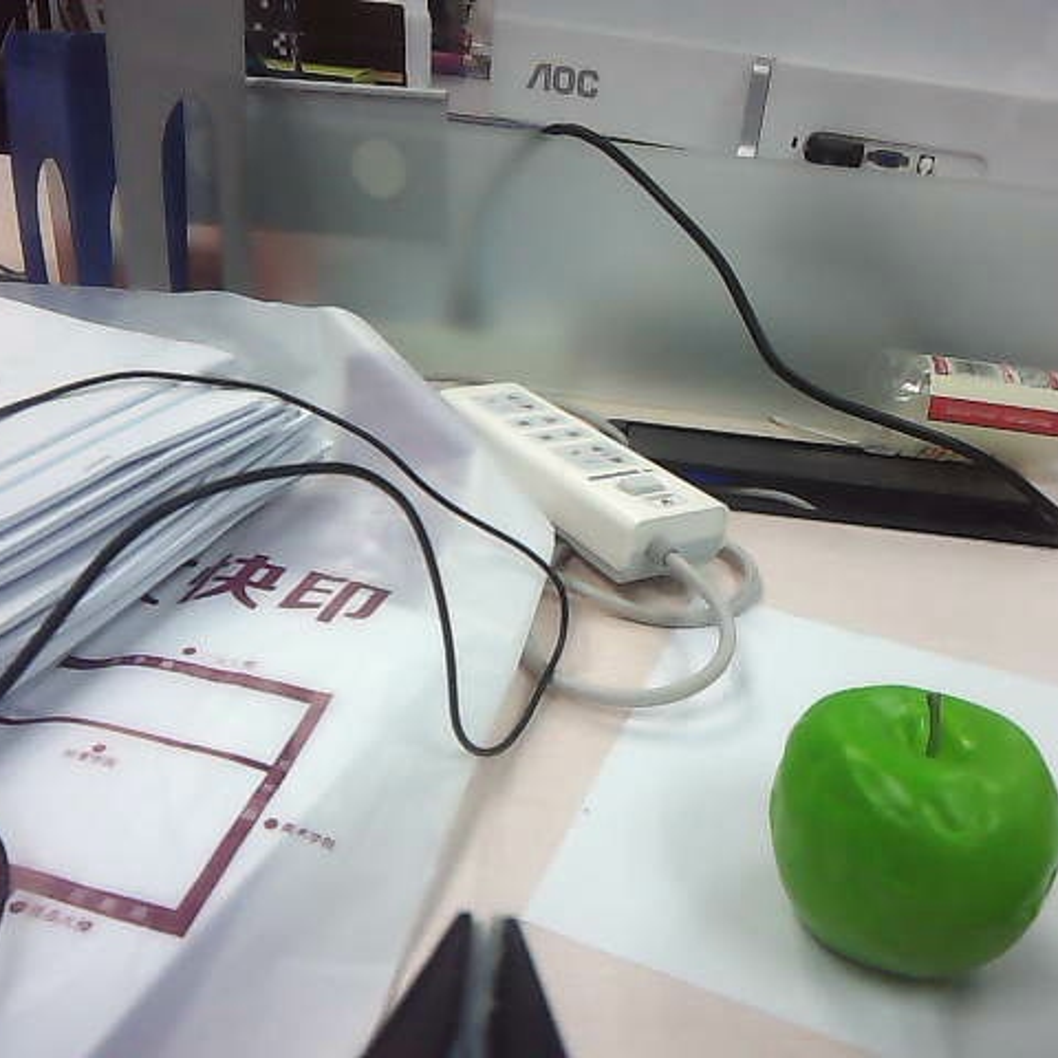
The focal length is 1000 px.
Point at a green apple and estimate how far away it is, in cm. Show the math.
Location: (913, 803)
Endpoints: (871, 966), (956, 697)
Apparent size = sqrt((956 - 871)**2 + (966 - 697)**2) = 282 px
True size ~ 7.9 cm
Depth = focal length * true size / apparent size = 1000 * 7.9 / 282 = 28.0 cm
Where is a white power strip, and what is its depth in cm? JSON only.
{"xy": [624, 512], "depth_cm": 44.1}
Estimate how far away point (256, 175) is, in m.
0.63
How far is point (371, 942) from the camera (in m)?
0.28
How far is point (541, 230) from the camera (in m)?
0.64
